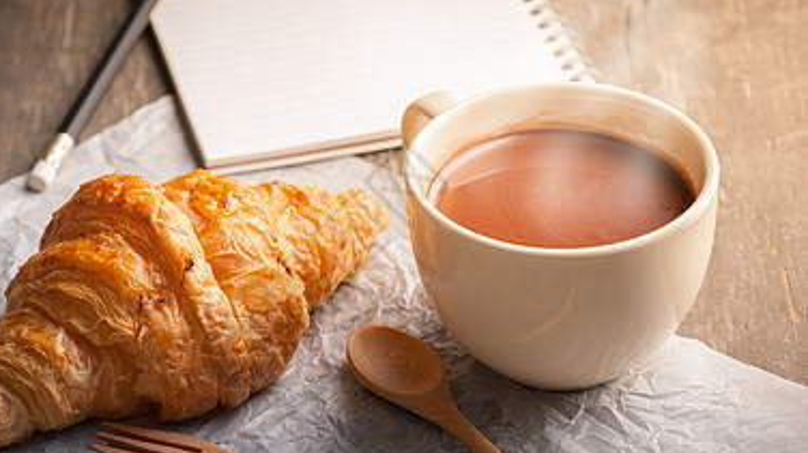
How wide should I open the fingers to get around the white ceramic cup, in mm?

93 millimeters

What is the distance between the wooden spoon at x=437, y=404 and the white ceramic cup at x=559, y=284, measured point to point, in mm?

63 millimeters

